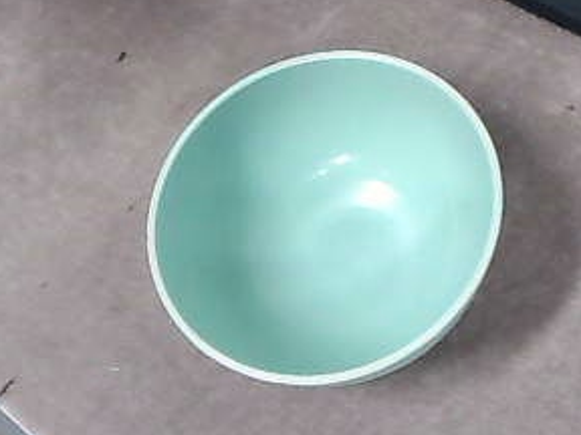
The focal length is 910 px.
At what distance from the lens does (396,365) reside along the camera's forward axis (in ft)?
0.95

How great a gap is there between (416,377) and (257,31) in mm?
173

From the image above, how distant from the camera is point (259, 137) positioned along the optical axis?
352mm

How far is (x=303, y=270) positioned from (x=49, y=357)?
11.3 cm

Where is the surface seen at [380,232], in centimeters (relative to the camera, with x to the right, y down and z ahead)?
(3.5, 0.6, 35.2)

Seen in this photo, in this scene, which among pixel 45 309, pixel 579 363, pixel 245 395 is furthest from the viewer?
pixel 45 309

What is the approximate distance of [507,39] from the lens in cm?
37.4

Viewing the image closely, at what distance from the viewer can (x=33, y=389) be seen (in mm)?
367

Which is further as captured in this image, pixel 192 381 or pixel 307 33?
pixel 307 33

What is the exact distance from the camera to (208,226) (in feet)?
1.13

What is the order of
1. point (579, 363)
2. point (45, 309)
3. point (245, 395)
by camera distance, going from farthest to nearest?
point (45, 309)
point (245, 395)
point (579, 363)

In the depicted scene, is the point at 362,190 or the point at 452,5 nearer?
the point at 362,190

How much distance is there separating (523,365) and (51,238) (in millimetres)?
205

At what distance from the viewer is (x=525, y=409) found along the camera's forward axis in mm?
314

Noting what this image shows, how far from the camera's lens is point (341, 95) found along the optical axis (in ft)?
1.14

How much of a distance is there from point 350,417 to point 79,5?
24.2cm

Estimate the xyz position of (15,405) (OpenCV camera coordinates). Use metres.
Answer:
(-0.113, 0.078, 0.366)

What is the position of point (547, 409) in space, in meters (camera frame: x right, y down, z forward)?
(0.088, 0.066, 0.311)

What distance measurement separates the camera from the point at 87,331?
0.37 metres

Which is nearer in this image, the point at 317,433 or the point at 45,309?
the point at 317,433

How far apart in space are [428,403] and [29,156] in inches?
8.43

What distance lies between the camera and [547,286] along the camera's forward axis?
0.33 meters

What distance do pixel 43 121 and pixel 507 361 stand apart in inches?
9.25
